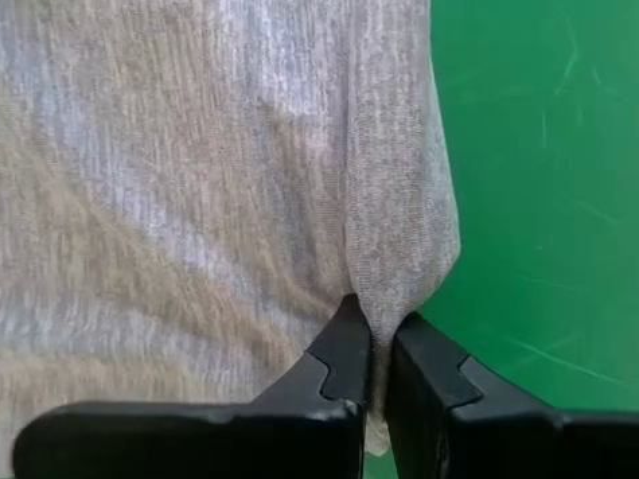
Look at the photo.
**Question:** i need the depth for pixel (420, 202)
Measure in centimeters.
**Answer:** 10.2 cm

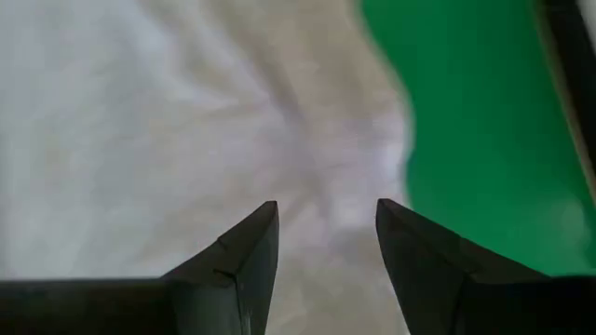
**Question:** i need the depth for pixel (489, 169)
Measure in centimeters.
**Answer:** 22.8 cm

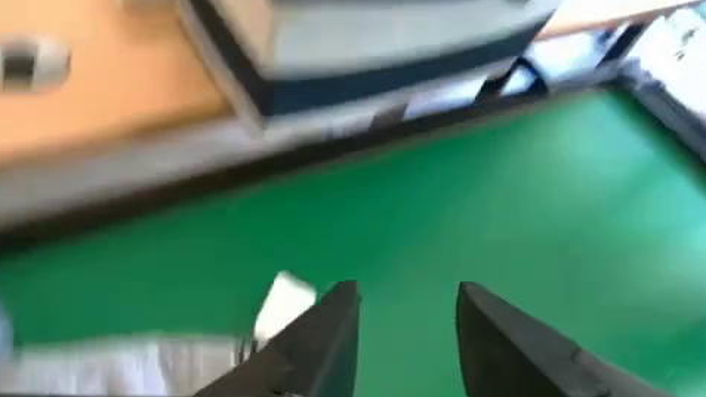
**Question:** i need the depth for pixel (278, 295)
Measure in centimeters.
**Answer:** 37.2 cm

